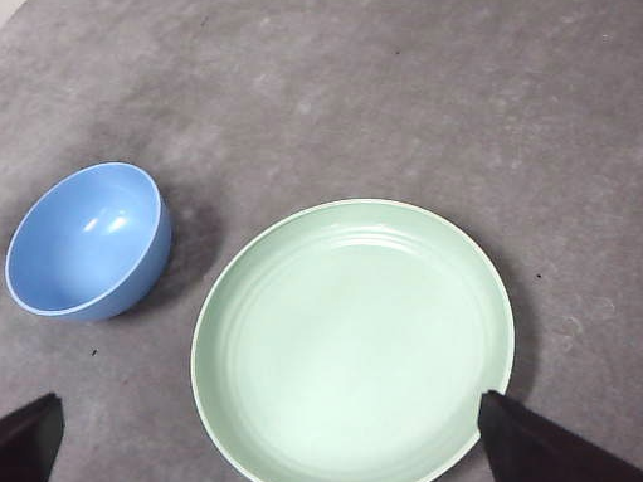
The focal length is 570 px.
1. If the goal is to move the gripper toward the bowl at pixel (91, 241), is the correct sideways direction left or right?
Left
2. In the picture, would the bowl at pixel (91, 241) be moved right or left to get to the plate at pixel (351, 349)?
Right
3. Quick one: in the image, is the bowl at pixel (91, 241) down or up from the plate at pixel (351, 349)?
Up
